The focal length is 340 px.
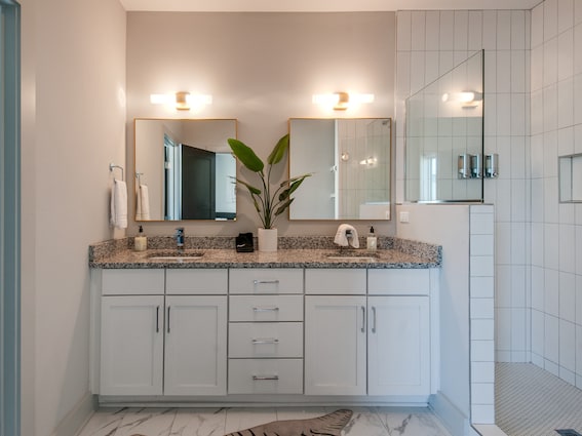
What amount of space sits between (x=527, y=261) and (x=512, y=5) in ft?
6.04

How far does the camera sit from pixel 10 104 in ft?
4.67

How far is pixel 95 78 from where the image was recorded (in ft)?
6.83

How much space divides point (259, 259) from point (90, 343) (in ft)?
3.40

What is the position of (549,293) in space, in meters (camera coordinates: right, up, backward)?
(1.78, -0.52, -2.29)

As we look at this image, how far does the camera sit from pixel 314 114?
8.33ft

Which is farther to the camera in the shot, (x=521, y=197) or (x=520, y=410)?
(x=521, y=197)

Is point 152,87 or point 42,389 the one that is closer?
point 42,389

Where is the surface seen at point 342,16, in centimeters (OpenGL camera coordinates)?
(38, 148, -252)

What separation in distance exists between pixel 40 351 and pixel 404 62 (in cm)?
278

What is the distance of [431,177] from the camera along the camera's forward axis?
2.09m

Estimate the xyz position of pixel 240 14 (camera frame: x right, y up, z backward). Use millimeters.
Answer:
(-364, 1487, -2530)

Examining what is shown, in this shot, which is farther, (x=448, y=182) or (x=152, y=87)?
(x=152, y=87)

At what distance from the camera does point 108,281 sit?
1.98m

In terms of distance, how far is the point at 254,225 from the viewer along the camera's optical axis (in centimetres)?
257

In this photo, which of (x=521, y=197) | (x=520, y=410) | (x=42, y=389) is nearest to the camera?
(x=42, y=389)

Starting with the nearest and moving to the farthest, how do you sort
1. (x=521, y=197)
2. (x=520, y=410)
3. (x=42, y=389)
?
(x=42, y=389)
(x=520, y=410)
(x=521, y=197)

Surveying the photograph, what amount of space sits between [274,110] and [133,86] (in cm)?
103

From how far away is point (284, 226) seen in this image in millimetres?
2566

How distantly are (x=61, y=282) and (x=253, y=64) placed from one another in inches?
73.4

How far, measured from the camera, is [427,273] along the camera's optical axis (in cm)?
194

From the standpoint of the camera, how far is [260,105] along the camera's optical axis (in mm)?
2544

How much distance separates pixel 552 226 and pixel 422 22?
1717mm
